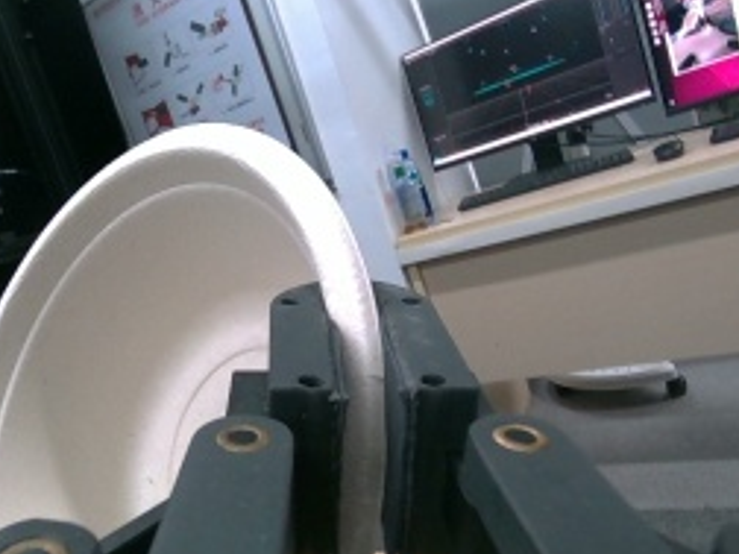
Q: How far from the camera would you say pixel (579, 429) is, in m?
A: 1.897 metres.
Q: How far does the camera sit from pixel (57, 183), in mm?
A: 1550 millimetres.
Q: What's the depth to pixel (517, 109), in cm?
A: 179.8 centimetres.
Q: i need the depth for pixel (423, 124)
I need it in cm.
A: 191.4 centimetres.
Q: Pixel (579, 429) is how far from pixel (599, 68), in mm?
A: 982 millimetres.
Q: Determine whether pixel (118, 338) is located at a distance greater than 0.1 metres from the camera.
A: Yes.
